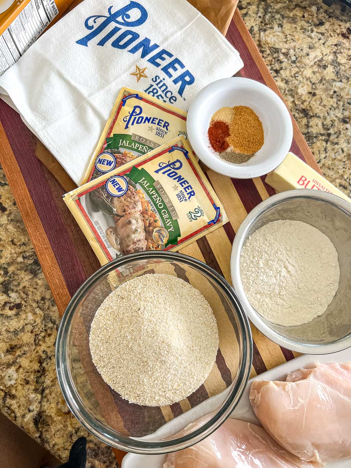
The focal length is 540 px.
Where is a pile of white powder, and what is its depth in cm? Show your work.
Location: (154, 339)
Edge pixels: (141, 404), (168, 275)
Apparent size = √((168 - 141)² + (404 - 275)²) = 132 px
Actual size ≈ 13.4 cm
Depth = focal length · actual size / apparent size = 540 · 13.4 / 132 = 54.8 cm
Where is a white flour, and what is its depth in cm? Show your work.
Location: (289, 271)
Edge pixels: (276, 220), (303, 323)
Apparent size = √((303 - 276)² + (323 - 220)²) = 106 px
Actual size ≈ 11.0 cm
Depth = focal length · actual size / apparent size = 540 · 11.0 / 106 = 56.0 cm
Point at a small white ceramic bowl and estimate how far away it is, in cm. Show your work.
Location: (261, 108)
Edge pixels: (193, 101), (289, 150)
Apparent size = √((289 - 193)² + (150 - 101)²) = 108 px
Actual size ≈ 11.4 cm
Depth = focal length · actual size / apparent size = 540 · 11.4 / 108 = 57.0 cm
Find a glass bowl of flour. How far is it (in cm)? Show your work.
Location: (152, 352)
Edge pixels: (107, 443), (198, 261)
Apparent size = √((198 - 107)² + (443 - 261)²) = 203 px
Actual size ≈ 20.9 cm
Depth = focal length · actual size / apparent size = 540 · 20.9 / 203 = 55.6 cm
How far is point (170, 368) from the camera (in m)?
0.54
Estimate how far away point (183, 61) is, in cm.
60.6
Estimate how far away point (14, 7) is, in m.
0.55
